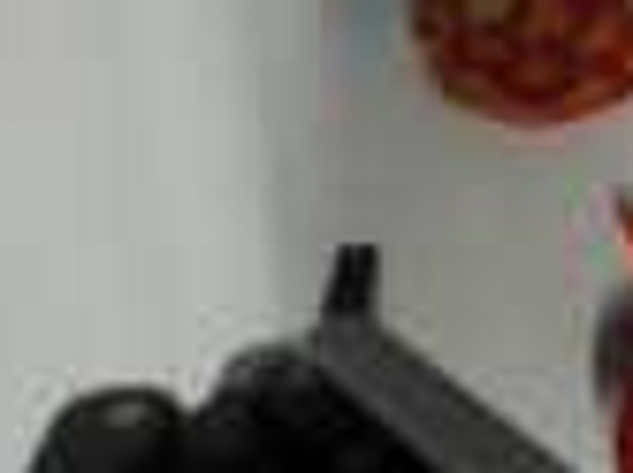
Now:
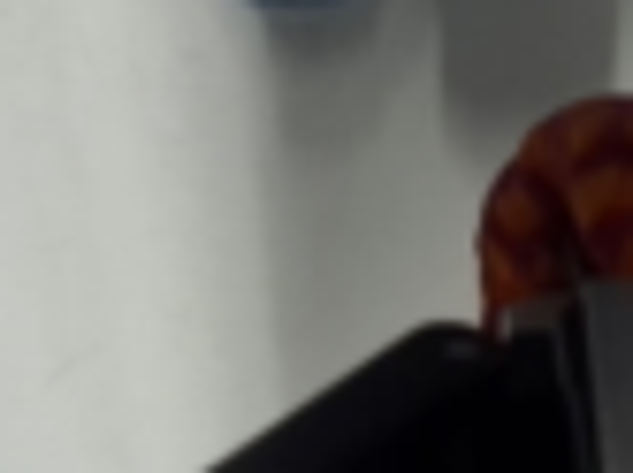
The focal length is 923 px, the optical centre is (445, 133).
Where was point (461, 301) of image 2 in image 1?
[481, 160]
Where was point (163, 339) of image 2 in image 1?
[220, 186]
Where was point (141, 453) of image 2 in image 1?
[199, 287]
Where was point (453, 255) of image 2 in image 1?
[475, 118]
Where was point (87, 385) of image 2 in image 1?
[153, 225]
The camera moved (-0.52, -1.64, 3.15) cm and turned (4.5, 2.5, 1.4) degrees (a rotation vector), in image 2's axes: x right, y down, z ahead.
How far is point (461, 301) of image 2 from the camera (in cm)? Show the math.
In image 1: (481, 160)
Lens distortion: small
Without the rotation = (481, 160) rotated by (-4.5, -2.5, -1.4) degrees = (442, 232)
Disparity in y = 232 - 301 = -69 px
Pixels from centre = 232 - 133 = 99 px
Depth = (focal length * move down - pixels from centre * move ahead) / disparity = (923 * (-1.64) - 99 * 3.15) / (-69) = (-1513.72 - 311.85) / (-69) = -1825.57 / (-69) = 26.5 cm
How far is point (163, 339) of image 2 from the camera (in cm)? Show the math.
In image 1: (220, 186)
Lens distortion: small
Without the rotation = (220, 186) rotated by (-4.5, -2.5, -1.4) degrees = (177, 266)
Disparity in y = 266 - 339 = -73 px
Pixels from centre = 266 - 133 = 133 px
Depth = (focal length * move down - pixels from centre * move ahead) / disparity = (923 * (-1.64) - 133 * 3.15) / (-73) = (-1513.72 - 418.95) / (-73) = -1932.67 / (-73) = 26.5 cm
